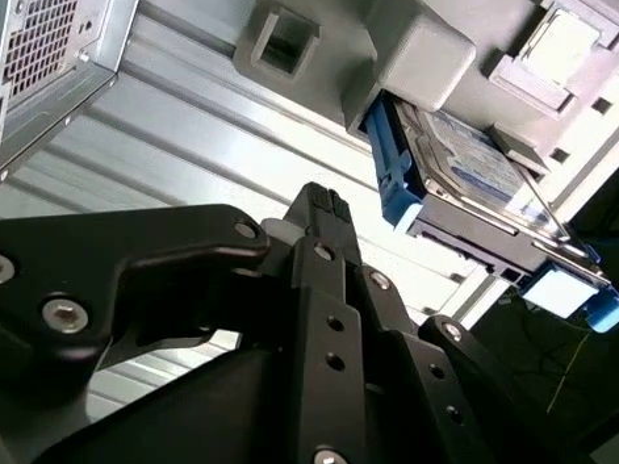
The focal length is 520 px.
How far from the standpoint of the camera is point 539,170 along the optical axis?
32.7 centimetres

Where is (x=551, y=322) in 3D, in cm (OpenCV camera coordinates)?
(69.2, 26.0, 149.5)

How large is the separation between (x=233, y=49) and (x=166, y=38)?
0.140ft

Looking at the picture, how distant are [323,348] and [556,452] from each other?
0.158ft

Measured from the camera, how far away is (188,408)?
0.071m

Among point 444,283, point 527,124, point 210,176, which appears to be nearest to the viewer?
point 527,124

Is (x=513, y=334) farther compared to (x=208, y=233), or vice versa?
(x=513, y=334)

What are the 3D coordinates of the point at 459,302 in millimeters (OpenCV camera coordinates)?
(126, 60, 439)

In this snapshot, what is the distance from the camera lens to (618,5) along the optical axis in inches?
12.26

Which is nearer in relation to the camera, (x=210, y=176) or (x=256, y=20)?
(x=256, y=20)

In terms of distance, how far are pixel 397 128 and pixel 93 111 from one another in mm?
211

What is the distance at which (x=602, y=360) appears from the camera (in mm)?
1569

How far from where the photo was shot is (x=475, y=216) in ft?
0.714

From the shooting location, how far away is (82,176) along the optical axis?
380mm

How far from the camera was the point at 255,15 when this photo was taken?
1.048ft

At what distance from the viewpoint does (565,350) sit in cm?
154.9

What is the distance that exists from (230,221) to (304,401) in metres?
0.053

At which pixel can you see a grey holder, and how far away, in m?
(425, 49), 0.193 m

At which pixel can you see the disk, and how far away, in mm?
[459, 159], 264 mm
